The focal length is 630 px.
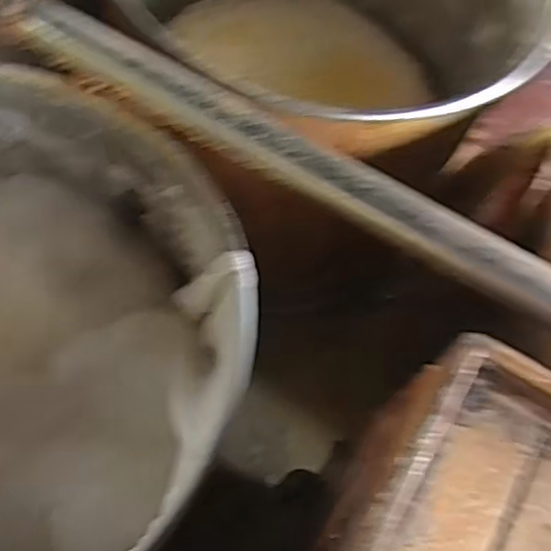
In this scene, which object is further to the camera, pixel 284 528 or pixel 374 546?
pixel 284 528

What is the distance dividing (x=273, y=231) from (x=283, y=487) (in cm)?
53.4

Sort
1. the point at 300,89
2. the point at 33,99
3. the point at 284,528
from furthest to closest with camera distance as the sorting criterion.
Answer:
the point at 300,89 > the point at 284,528 > the point at 33,99

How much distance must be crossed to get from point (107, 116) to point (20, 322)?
1.088ft

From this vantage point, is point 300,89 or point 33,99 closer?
point 33,99

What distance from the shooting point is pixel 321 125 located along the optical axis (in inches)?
40.54

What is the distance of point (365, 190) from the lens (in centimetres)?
78.0

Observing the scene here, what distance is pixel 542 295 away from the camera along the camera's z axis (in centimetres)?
75.4

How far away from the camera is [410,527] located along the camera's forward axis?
1.938 feet

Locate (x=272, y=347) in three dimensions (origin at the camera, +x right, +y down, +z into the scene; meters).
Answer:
(-0.014, 0.164, 1.412)

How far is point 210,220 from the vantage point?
89.0 cm

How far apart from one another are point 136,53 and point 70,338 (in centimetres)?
41.6

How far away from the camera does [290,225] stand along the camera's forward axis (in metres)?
1.37

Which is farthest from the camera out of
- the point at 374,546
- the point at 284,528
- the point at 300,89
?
the point at 300,89

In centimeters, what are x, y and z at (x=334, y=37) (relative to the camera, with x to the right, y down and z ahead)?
(13.0, -56.9, 158.2)

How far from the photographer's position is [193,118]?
83.6cm

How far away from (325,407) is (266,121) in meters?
0.79

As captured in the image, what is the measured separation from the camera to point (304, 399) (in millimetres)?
1421

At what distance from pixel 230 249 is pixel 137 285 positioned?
27.0 cm

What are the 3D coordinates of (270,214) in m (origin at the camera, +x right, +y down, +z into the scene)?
(-0.018, -0.127, 1.363)

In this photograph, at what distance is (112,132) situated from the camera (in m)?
0.95

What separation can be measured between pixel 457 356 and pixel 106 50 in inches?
23.17
